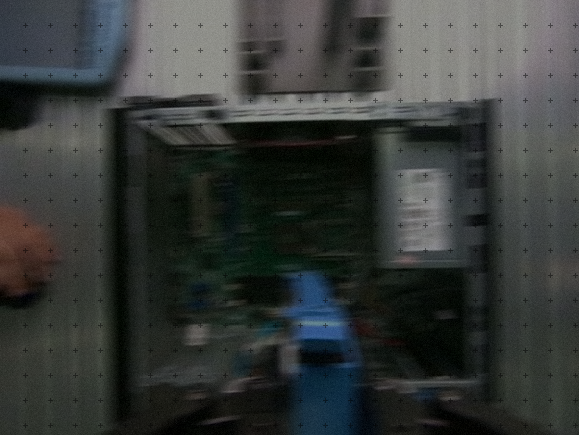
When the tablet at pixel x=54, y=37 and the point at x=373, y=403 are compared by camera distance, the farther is the tablet at pixel x=54, y=37.
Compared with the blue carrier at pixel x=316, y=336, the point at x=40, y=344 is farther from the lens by 391 mm.
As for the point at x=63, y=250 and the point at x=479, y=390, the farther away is the point at x=63, y=250.
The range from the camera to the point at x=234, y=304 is 465 mm.
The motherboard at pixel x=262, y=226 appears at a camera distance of 483 mm.
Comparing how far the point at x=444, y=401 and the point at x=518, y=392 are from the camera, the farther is the point at x=518, y=392.
